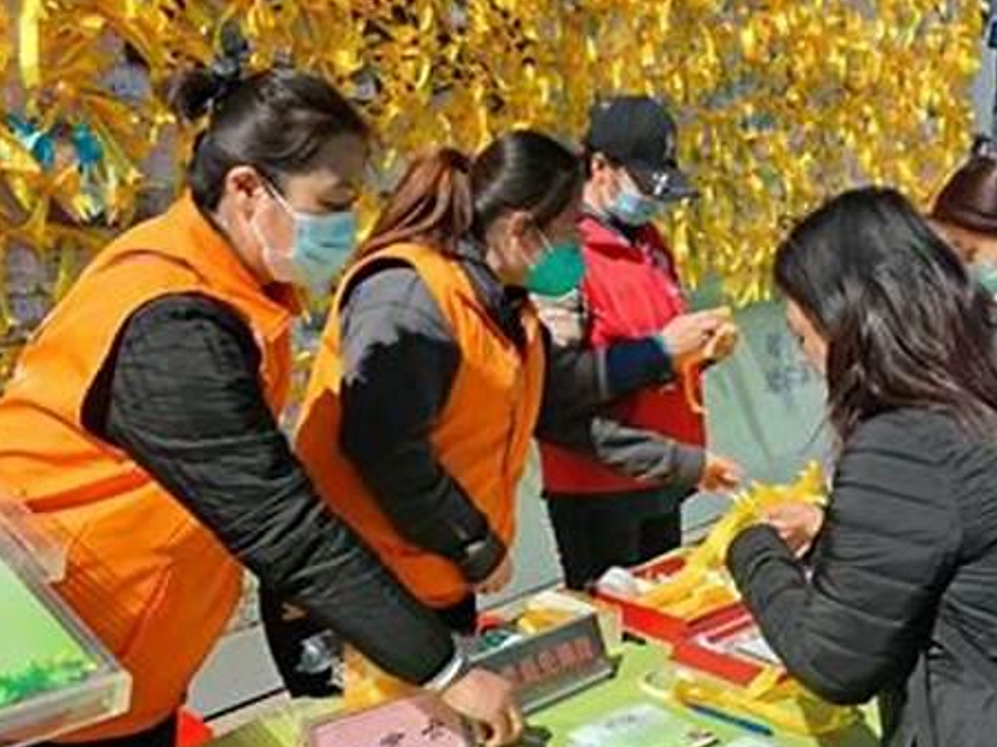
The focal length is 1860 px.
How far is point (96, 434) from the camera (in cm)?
186.4
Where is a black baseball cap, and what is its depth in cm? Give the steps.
Position in the image: (639, 144)
Opposite edges: (602, 100), (686, 197)
Size in pixels = sqrt((686 - 602)^2 + (197 - 100)^2) = 128 px
Physical size: about 20.2 cm
Distance from the camera = focal length * physical size / size in pixels = 1860 * 20.2 / 128 = 293.5 cm
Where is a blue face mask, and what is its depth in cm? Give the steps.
Position in the image: (312, 248)
Opposite edges: (275, 277), (352, 215)
Size in pixels = sqrt((352 - 275)^2 + (277 - 215)^2) = 99 px
Physical size: about 10.6 cm
Distance from the camera = focal length * physical size / size in pixels = 1860 * 10.6 / 99 = 199.2 cm
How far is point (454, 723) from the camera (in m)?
1.981
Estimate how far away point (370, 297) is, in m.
2.230
